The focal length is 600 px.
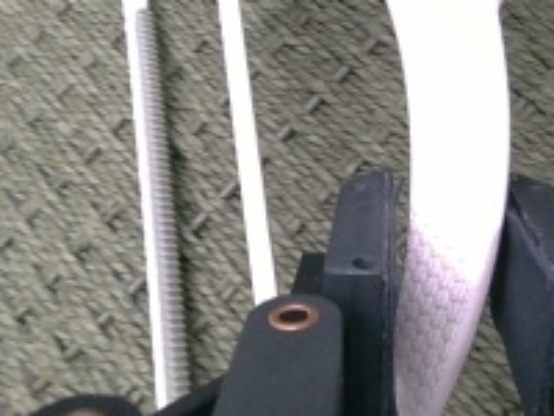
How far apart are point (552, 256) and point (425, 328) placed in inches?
0.92

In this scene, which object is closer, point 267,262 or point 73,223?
point 267,262

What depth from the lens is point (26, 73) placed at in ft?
0.742

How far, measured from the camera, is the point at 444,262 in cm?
8.4

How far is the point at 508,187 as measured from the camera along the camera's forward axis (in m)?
0.090

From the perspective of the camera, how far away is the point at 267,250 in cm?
17.8

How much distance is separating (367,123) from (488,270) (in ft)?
0.324

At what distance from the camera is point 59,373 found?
19.3cm

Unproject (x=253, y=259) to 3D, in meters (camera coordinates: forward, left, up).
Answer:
(0.179, 0.006, -0.015)

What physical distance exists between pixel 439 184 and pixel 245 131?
11.4cm

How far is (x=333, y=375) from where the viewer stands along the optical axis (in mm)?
61

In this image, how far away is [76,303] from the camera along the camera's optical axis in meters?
0.196

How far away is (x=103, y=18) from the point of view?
220 mm

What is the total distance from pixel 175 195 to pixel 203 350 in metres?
0.048

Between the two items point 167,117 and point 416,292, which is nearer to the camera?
point 416,292

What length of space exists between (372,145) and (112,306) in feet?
0.300

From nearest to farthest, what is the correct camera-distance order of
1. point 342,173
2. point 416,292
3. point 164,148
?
point 416,292, point 342,173, point 164,148

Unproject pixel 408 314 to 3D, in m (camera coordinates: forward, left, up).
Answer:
(0.089, -0.020, -0.016)

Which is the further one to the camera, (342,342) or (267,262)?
(267,262)

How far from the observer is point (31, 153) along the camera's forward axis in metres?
0.216

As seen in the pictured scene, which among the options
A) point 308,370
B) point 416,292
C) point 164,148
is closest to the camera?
point 308,370

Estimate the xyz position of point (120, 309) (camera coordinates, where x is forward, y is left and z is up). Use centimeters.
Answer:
(19.0, 4.5, -3.0)

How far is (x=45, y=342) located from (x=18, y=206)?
1.83 inches
